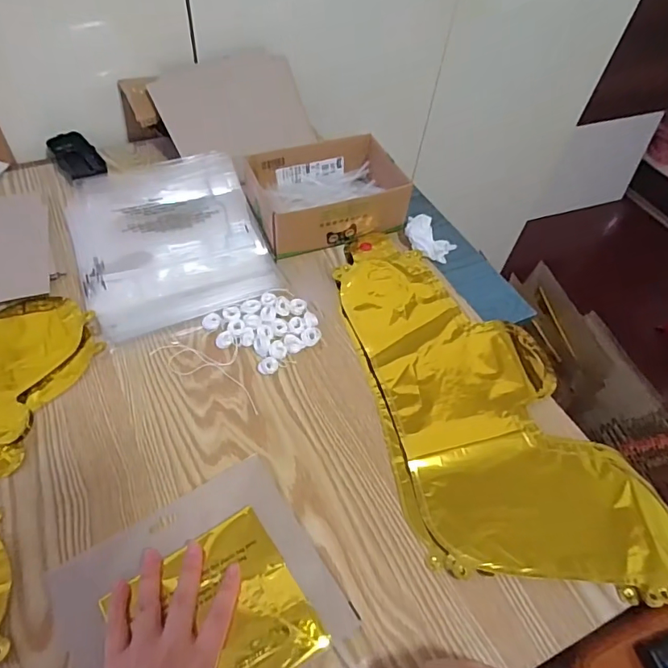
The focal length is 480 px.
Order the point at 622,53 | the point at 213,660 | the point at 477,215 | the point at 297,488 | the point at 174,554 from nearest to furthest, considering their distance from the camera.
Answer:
the point at 213,660, the point at 174,554, the point at 297,488, the point at 477,215, the point at 622,53

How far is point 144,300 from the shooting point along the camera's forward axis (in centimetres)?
54.1

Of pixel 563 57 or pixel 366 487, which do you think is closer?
pixel 366 487

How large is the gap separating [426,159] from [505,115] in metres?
0.272

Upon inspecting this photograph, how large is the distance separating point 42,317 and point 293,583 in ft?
1.287

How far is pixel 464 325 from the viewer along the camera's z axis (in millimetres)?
558

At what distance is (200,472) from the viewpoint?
0.426 m

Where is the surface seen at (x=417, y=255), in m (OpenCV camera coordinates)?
(0.104, -0.098, 0.619)

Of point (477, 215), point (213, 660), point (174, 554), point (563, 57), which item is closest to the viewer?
point (213, 660)

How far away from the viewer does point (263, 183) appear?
0.636 metres

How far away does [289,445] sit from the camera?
1.479ft

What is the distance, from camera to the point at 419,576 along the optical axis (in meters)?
0.392

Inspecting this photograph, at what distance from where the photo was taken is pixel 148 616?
13.24 inches

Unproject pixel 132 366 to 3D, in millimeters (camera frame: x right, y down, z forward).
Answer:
(-212, 34, 489)

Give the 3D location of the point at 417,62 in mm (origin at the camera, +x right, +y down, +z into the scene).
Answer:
(150, -493, 907)

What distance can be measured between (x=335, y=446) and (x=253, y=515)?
10.0cm

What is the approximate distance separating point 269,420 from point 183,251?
0.258 metres

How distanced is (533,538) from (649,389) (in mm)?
541

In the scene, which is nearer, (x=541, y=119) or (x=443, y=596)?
(x=443, y=596)

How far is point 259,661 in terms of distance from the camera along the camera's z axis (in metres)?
0.338

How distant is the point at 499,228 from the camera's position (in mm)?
1604

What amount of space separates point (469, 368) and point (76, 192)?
559mm
